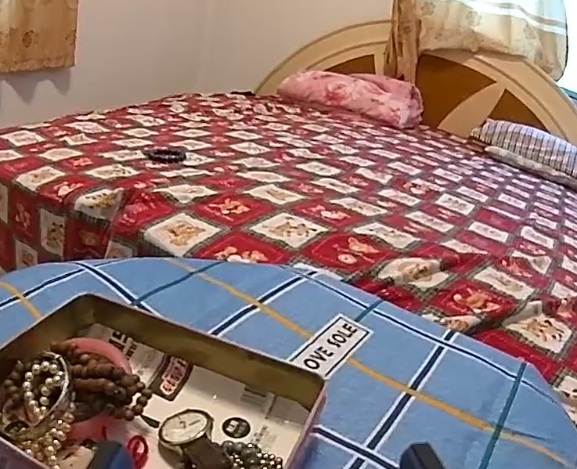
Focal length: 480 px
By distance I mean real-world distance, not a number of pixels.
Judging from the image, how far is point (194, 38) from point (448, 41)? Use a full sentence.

Measured in 3D, the distance from point (194, 38) to point (448, 41) is 1.51 meters.

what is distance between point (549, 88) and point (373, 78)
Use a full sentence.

In the real scene, point (549, 88) and point (373, 78) are separated by 0.85 meters, point to point.

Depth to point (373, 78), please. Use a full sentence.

The depth of point (373, 78) is 2.18 meters.

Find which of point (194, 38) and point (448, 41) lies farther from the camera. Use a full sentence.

Comparing how far point (194, 38) and point (448, 41) are from the camera, the farther is point (194, 38).

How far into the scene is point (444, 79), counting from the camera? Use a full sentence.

Point (444, 79) is at a depth of 2.20 meters.

